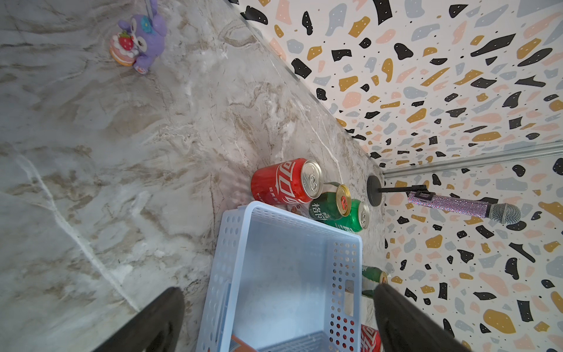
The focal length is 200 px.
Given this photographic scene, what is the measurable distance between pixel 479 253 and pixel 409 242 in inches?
7.94

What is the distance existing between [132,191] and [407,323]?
0.270m

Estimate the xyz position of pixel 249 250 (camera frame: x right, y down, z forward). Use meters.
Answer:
(-0.048, 0.105, 0.330)

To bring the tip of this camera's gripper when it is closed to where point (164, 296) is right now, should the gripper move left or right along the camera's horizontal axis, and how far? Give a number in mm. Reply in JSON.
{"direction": "left", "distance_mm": 49}

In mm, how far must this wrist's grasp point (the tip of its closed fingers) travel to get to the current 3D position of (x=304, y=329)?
389

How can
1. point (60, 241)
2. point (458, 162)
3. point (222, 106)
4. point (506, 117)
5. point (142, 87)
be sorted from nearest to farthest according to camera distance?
point (60, 241)
point (142, 87)
point (222, 106)
point (506, 117)
point (458, 162)

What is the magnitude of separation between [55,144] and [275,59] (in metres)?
0.389

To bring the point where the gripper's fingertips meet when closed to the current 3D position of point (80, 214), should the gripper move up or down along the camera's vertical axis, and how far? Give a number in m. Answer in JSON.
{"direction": "up", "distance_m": 0.022}

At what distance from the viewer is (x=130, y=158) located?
0.757 feet

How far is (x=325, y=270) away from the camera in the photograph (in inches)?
18.70

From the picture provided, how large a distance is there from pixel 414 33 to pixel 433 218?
0.670 m

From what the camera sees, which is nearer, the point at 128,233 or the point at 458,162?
the point at 128,233

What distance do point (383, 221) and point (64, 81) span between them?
92.6 centimetres

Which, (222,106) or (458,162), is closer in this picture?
(222,106)

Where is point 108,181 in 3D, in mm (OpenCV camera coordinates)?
(-185, -3, 214)

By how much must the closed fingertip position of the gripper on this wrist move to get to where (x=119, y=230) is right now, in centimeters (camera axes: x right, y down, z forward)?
(-17.5, -0.2, 12.2)

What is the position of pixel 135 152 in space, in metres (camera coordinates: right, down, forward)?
(-0.170, -0.034, 0.235)

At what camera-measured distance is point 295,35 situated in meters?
0.401

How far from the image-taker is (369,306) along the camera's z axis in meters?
0.627

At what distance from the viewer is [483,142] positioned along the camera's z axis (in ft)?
2.078

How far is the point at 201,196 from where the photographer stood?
0.938 feet

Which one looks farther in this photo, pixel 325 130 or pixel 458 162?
pixel 458 162

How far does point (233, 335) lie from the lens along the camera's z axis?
295 mm

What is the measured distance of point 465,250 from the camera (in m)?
0.694

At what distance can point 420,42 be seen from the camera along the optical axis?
389 millimetres

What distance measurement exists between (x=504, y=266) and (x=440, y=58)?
2.143 feet

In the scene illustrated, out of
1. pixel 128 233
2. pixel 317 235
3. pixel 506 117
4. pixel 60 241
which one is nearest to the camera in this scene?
pixel 60 241
